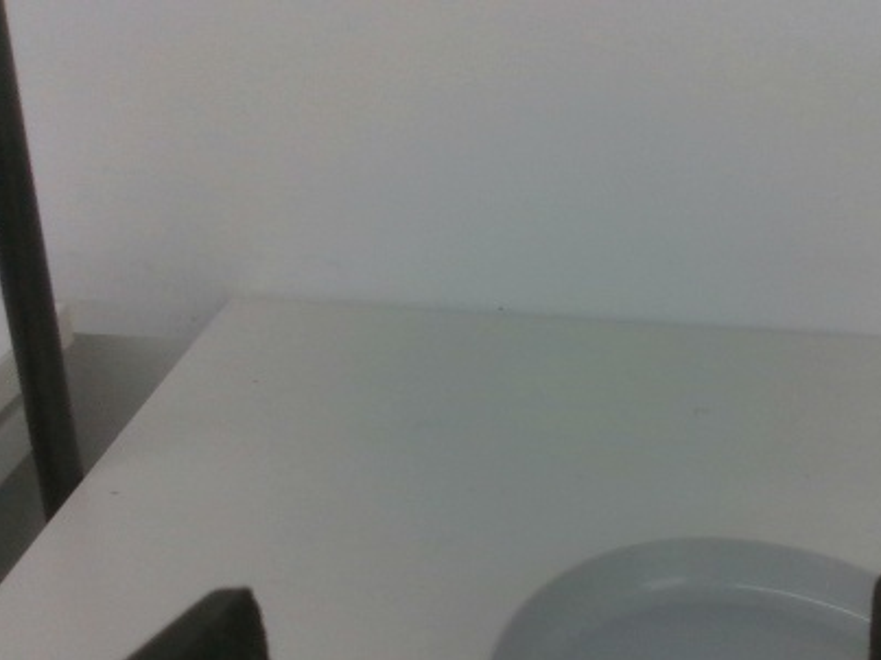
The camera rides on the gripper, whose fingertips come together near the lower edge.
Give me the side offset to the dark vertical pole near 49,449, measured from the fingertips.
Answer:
left: 22 centimetres
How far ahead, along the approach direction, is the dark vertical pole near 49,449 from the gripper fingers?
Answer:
30 centimetres
